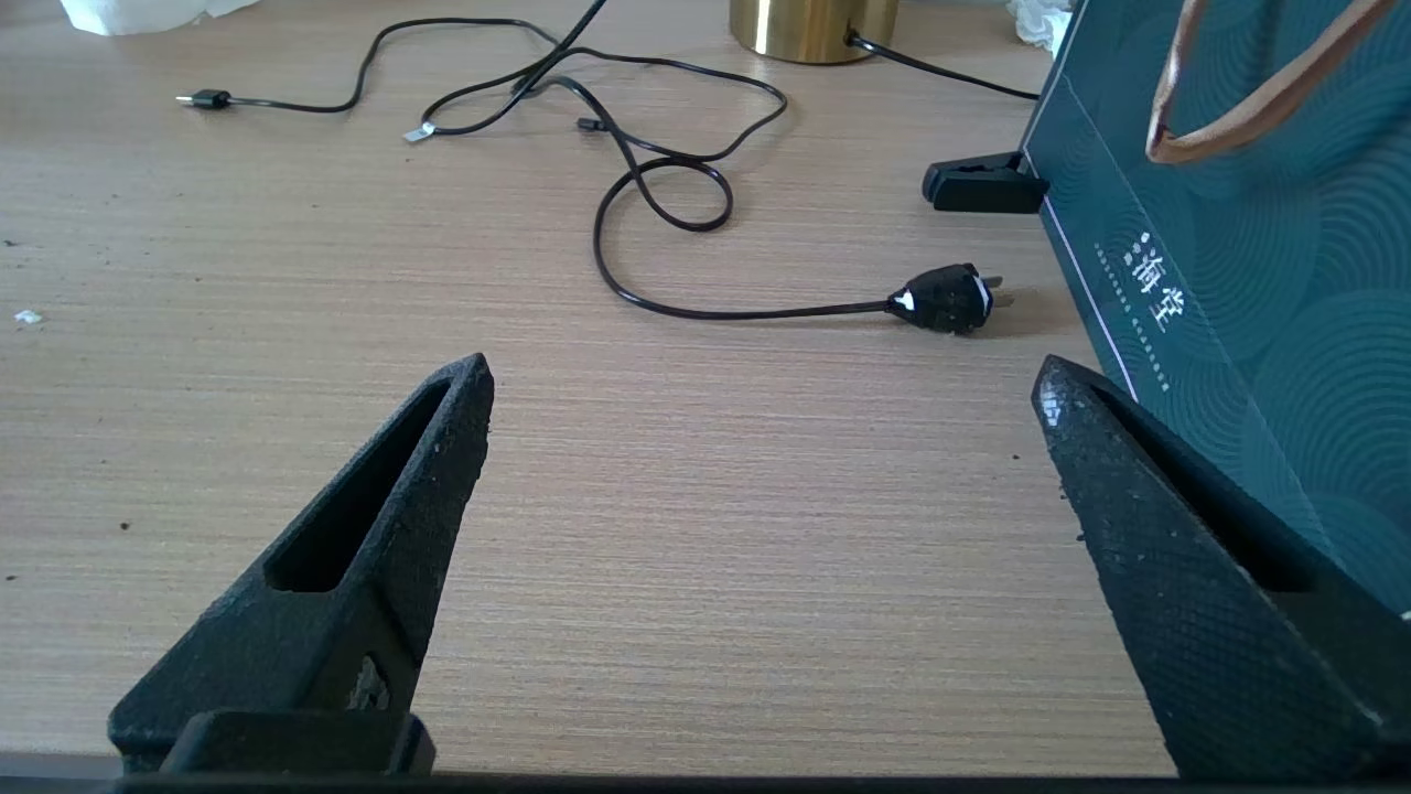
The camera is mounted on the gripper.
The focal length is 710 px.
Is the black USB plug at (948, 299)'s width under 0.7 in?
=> No.
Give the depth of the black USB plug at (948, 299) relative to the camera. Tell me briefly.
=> Close to 13.4 in.
